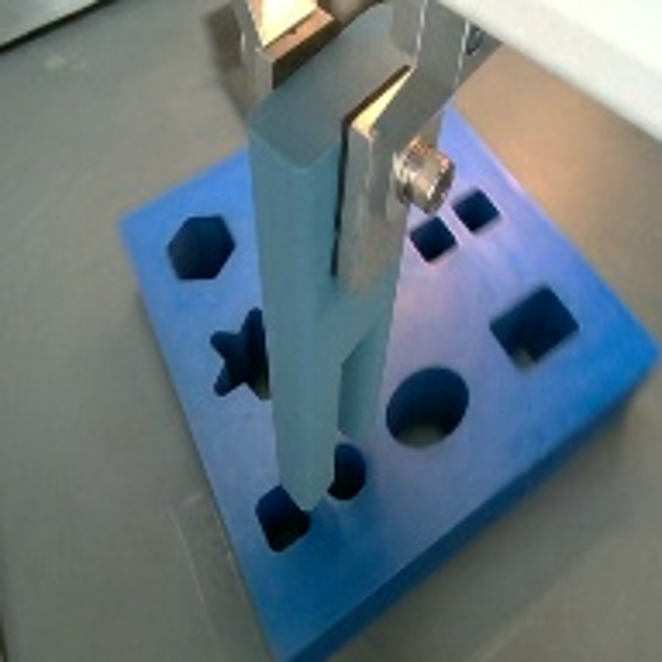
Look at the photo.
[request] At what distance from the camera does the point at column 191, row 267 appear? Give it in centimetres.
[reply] 36.0 cm
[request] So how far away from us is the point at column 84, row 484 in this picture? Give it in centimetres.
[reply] 31.7 cm
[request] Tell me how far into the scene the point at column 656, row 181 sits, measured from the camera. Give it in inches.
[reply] 16.4 in
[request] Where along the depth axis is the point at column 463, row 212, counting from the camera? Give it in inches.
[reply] 13.9 in
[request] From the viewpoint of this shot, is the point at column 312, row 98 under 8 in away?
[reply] Yep
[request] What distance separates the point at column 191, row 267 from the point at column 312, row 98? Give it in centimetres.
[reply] 25.2 cm
